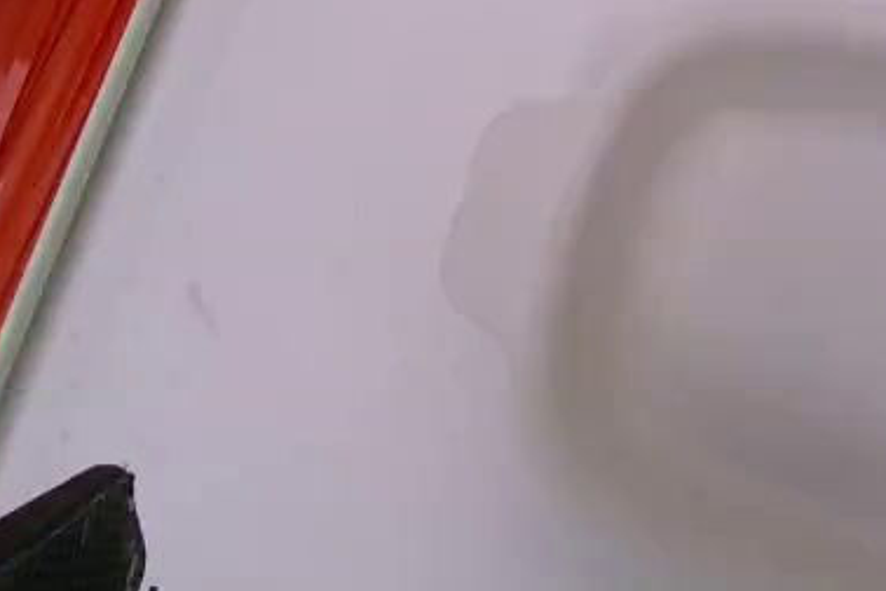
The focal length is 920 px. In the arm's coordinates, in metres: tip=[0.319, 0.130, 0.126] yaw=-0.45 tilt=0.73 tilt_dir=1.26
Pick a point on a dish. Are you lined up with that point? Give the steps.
Dish: at (882, 306)
Going straight down, the gripper lands at: (662, 461)
Error right in the image ≈ 0.061 m
Error up in the image ≈ 0.041 m
Image right, in the arm's axes = (cos(yaw), sin(yaw)) = (cos(-0.45), sin(-0.45)) = (0.900, -0.435)
Image up, in the arm's axes = (-sin(yaw), cos(yaw)) = (0.435, 0.900)
Move = error right * image right + error up * image up = 0.061 * (0.900, -0.435) + 0.041 * (0.435, 0.900) = (0.073, 0.010) m
Target = tip + move = (0.319, 0.130) + (0.073, 0.010) = (0.392, 0.140) m
Length of the move = sqrt(0.073^2 + 0.010^2) = 0.074 m
Lined up (within 0.02 m)? 0.074 >= 0.02, so no
